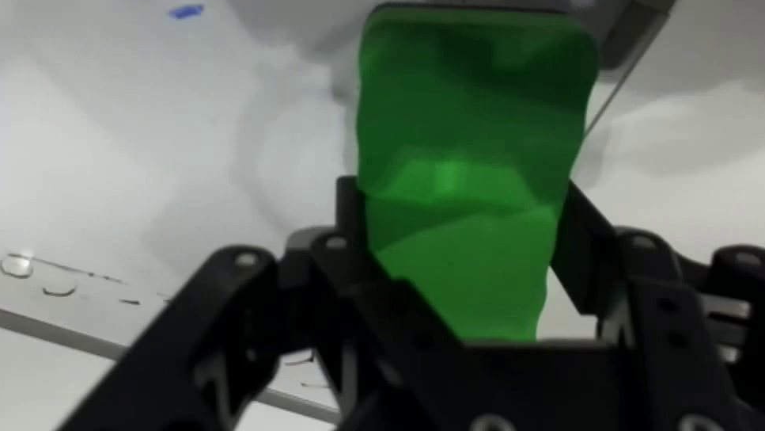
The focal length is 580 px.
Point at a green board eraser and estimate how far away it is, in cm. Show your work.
Location: (467, 115)
Opposite edges: (359, 168), (568, 178)
Size in the image = √((568 − 359)² + (178 − 168)²) = 209 px
Actual size ≈ 5.3 cm
Depth = focal length × actual size ÷ size in the image = 580 × 5.3 ÷ 209 = 14.7 cm
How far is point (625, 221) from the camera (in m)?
0.23
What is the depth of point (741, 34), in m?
0.18
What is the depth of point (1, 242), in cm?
28.0
